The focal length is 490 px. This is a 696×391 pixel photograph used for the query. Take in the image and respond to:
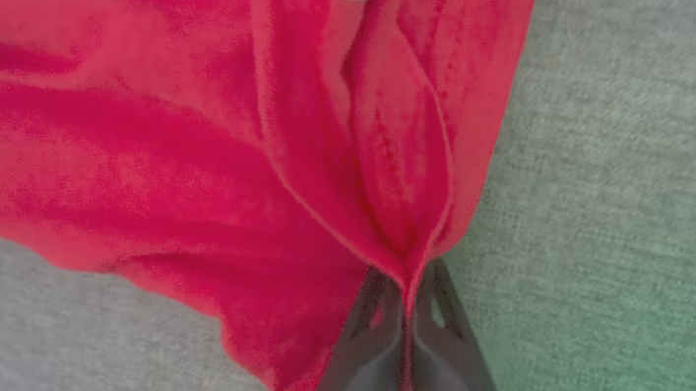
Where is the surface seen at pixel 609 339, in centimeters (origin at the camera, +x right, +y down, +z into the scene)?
(4.9, 2.7, 8.7)

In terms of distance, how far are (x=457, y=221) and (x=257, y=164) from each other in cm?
4.0

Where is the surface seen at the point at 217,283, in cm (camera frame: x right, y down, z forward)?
(-2.5, 1.7, 10.0)

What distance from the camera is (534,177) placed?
88 mm

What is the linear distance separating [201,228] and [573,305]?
0.073 metres

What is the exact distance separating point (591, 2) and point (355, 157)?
5.1 centimetres

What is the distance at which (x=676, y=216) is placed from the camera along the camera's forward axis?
0.268ft

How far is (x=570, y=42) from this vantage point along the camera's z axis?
0.276ft

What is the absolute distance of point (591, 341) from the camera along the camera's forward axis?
0.088 metres

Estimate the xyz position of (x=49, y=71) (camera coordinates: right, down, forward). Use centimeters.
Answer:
(-6.3, -2.6, 10.7)

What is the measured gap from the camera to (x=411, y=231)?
87mm

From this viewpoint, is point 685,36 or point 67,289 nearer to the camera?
point 685,36

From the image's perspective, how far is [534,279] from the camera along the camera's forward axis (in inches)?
3.53

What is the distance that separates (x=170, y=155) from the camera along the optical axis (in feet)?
0.328

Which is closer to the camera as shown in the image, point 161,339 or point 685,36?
point 685,36

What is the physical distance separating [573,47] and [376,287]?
0.056 meters

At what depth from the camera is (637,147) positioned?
0.082 meters

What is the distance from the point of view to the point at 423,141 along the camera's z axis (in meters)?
0.086

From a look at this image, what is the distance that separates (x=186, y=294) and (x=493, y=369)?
63 mm
